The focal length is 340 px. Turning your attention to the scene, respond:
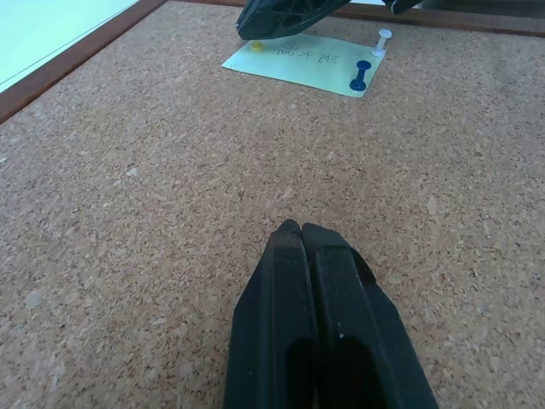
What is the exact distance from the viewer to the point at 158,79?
6.78 inches

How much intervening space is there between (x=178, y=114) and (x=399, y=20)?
0.493ft

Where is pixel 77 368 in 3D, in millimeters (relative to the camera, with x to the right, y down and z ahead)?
(-50, 42, 86)

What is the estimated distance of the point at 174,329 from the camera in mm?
91

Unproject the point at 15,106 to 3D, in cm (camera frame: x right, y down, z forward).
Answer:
(-12.5, -4.9, 16.1)

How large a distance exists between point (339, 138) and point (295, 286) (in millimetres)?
86

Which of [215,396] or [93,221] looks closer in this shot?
[215,396]

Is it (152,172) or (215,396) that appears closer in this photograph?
(215,396)

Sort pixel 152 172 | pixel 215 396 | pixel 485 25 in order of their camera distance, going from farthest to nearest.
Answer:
pixel 485 25, pixel 152 172, pixel 215 396

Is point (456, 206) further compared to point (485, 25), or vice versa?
point (485, 25)

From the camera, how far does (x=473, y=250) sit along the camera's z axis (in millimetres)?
102

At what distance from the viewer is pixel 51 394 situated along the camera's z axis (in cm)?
8.2

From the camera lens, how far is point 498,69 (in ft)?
0.543

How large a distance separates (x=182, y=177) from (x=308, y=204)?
0.160 ft

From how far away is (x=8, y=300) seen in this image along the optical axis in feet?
0.323

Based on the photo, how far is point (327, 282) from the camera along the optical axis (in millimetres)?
67

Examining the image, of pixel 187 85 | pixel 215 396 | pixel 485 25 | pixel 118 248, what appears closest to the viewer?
pixel 215 396

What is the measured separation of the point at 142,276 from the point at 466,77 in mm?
171

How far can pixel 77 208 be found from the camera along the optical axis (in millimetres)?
120

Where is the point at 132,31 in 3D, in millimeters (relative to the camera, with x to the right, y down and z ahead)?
(-89, -112, 211)

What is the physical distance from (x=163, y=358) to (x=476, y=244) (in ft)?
0.321

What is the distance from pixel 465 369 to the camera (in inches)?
3.22

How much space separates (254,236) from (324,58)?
11.9 cm
